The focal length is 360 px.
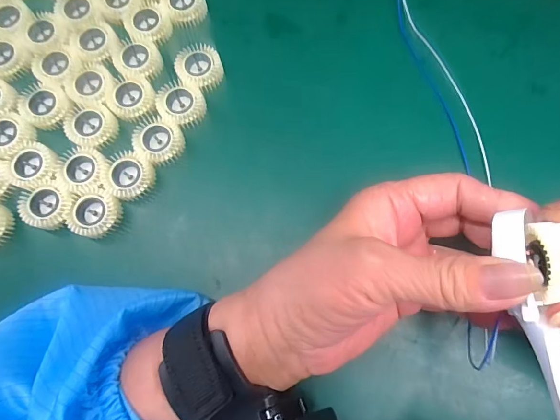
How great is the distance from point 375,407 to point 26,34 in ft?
1.178

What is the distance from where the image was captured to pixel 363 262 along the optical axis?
0.138 metres

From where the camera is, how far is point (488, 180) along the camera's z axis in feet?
0.784

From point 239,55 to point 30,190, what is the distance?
0.171 m

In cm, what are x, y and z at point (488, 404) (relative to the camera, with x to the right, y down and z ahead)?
(12.5, 11.7, 20.5)

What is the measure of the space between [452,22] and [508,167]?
0.394 ft

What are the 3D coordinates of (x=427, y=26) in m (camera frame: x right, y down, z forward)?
(0.112, -0.139, 0.274)

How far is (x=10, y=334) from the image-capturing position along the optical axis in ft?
0.590

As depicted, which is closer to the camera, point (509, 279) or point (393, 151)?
point (509, 279)

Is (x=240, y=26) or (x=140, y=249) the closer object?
(x=140, y=249)

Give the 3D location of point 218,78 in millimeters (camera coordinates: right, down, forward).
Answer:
(-44, -95, 273)

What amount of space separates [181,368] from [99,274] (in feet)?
0.450

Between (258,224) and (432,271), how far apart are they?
0.133 metres

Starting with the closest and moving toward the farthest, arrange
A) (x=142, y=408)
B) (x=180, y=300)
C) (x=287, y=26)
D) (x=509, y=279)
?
1. (x=509, y=279)
2. (x=142, y=408)
3. (x=180, y=300)
4. (x=287, y=26)

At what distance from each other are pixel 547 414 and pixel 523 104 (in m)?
0.206

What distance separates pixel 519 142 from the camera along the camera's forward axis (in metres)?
0.252

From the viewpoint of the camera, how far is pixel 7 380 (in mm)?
157

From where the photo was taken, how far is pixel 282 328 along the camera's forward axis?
0.152 metres

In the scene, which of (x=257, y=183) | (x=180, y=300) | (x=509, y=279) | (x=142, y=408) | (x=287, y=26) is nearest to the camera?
(x=509, y=279)

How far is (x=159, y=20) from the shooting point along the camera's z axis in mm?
286

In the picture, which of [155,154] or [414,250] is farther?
[155,154]

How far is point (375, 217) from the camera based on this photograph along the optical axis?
0.536ft

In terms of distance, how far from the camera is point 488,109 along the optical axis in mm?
253
